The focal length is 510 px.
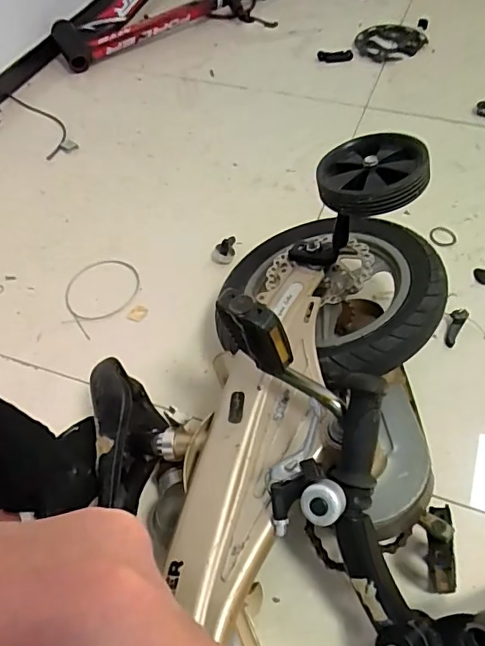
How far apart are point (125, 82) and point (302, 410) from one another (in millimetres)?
996

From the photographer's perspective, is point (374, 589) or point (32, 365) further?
point (32, 365)

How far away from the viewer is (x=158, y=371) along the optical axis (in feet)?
2.38

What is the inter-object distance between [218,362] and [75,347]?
27.0 cm

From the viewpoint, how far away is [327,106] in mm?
1059

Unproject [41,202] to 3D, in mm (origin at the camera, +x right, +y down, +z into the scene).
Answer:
(-366, -218, 939)

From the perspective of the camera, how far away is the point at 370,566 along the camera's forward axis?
1.448 ft

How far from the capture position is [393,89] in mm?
1134

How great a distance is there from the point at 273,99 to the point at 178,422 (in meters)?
0.81

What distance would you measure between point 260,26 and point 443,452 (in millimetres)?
1224

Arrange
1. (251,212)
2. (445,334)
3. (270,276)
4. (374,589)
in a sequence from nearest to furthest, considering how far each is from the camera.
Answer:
(374,589) < (270,276) < (445,334) < (251,212)

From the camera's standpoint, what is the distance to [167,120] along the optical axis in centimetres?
111.6

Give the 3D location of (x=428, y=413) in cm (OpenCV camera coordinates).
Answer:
(23.6, 11.6, 63.9)

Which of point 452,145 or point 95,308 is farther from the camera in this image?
point 452,145

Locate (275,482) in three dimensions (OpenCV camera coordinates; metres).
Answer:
(0.030, 0.144, 0.453)

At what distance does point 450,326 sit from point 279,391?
0.34 meters

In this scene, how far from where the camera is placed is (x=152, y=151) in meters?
1.02

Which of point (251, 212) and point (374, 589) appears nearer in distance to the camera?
point (374, 589)

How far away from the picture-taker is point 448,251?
2.703ft

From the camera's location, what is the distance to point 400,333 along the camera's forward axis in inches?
21.74

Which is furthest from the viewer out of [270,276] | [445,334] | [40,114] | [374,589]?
[40,114]

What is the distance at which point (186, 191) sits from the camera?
958 mm

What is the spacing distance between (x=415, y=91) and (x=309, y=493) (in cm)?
101.9
